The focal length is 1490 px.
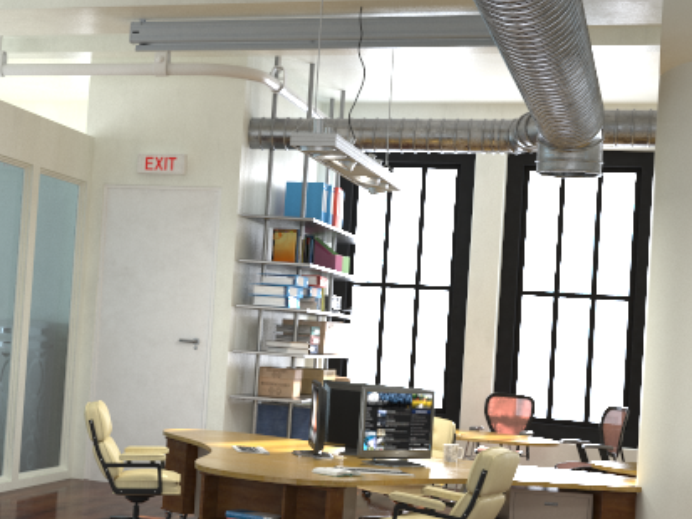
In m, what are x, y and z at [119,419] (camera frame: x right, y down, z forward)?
(-2.22, 1.62, 15.00)

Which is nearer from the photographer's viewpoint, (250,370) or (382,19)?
(382,19)

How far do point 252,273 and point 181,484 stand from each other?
3647 mm

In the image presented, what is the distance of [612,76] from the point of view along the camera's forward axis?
16.2 metres

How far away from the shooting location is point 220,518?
1001cm

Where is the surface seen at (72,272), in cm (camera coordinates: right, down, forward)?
(-270, 13, 1498)

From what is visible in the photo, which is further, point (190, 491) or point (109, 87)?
point (109, 87)

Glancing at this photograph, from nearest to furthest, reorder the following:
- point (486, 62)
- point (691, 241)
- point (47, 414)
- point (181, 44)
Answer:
1. point (691, 241)
2. point (181, 44)
3. point (47, 414)
4. point (486, 62)

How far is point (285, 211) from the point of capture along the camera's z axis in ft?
53.7

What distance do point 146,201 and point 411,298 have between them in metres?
9.81

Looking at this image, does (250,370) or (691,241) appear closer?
(691,241)

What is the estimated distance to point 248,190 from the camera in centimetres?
1529

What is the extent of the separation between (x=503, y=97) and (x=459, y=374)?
3219 millimetres

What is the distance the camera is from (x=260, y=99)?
15.6 meters

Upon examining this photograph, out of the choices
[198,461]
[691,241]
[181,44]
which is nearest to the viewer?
[198,461]

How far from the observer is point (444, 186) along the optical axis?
2456 cm

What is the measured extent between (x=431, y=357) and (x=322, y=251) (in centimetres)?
794

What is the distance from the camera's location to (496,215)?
18169 millimetres

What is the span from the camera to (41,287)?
14150 mm

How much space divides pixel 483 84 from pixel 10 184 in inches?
227

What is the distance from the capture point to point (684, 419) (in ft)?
36.7

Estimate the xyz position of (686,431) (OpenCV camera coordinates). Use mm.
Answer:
(2221, 1173, 11199)

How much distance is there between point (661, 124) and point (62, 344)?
6.18 meters
